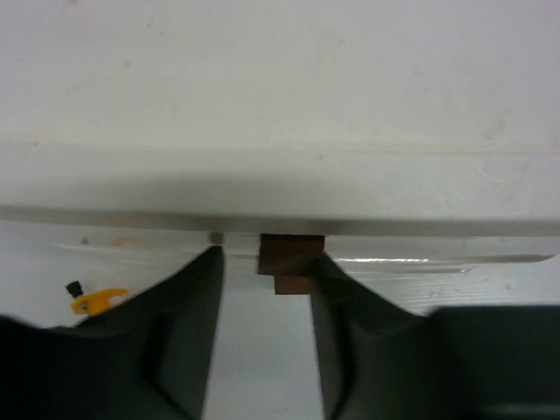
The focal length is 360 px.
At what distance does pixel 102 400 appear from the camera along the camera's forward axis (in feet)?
0.184

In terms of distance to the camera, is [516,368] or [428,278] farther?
[428,278]

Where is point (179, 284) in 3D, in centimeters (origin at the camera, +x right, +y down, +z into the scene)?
(-2.8, 2.1, 10.0)

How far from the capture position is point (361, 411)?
6.1 cm

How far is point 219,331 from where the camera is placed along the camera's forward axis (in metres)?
0.306

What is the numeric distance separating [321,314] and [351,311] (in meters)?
0.019

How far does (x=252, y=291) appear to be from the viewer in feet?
1.023

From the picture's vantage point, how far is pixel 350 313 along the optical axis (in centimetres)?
7.9

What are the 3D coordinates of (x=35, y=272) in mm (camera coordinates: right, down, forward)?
(-223, 57, 322)

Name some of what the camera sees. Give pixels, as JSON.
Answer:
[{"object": "brown drawer handle", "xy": [291, 255]}]

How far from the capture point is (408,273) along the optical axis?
0.311 m

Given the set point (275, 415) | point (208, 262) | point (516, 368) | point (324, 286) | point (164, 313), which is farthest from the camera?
point (275, 415)

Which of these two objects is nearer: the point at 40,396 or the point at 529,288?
the point at 40,396

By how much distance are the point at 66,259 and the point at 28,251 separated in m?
0.038

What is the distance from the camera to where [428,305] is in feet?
1.004

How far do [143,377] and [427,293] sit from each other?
11.37 inches

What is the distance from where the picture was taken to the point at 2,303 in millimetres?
317

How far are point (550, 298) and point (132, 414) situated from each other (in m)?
0.354
